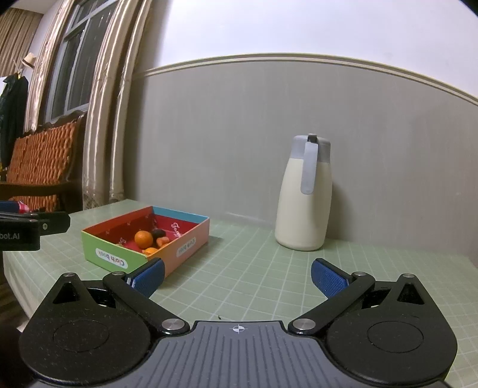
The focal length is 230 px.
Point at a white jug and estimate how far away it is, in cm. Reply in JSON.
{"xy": [306, 190], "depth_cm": 43.6}
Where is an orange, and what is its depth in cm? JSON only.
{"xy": [143, 239], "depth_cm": 42.2}
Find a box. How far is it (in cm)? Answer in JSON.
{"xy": [110, 247], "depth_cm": 30.9}
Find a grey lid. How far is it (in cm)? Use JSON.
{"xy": [299, 140], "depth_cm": 48.7}
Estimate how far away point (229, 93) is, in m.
0.670
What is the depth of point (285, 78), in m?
0.600
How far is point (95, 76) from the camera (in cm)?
71.5
